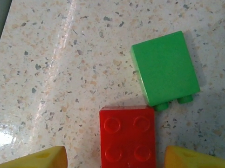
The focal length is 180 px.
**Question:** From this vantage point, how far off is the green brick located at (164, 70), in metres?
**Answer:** 0.108m

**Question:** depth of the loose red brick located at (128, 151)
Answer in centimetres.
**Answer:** 10.3cm

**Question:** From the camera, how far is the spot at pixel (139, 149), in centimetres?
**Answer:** 10.3cm

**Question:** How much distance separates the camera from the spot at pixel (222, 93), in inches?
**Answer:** 4.8in

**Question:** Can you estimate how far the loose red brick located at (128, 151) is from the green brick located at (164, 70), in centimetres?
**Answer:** 5.2cm

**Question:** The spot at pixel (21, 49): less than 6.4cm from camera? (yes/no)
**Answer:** No

